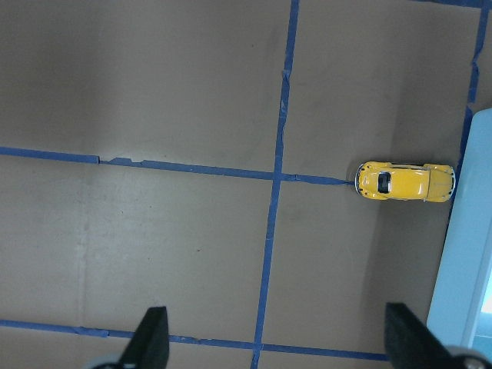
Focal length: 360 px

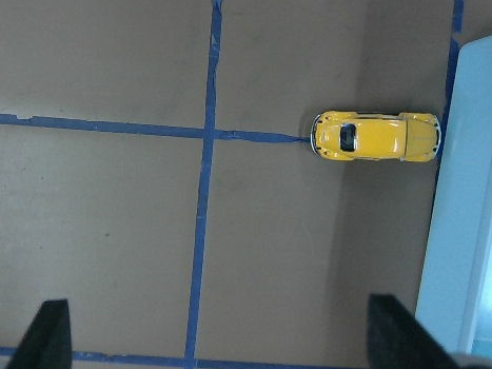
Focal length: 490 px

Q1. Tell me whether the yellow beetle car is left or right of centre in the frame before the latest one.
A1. right

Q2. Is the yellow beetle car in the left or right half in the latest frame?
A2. right

